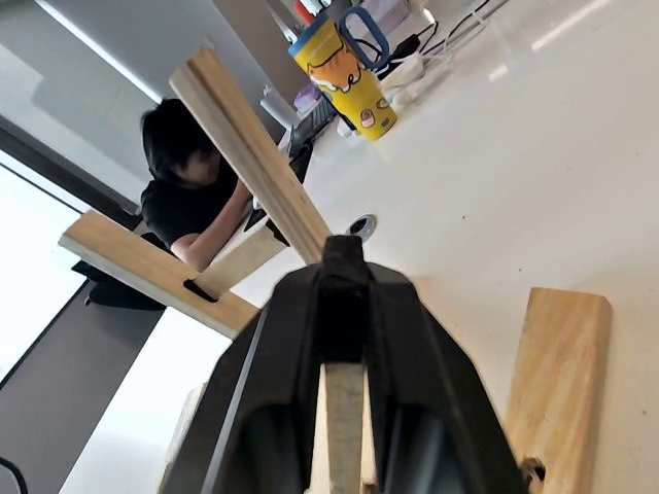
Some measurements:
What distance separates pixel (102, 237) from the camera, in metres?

0.243 metres

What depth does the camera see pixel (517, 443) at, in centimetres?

14.6 centimetres

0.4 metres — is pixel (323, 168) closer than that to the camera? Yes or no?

No

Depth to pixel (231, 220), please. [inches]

38.6 inches

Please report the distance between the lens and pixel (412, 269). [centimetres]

29.4 centimetres

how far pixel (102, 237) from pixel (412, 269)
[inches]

10.2 inches

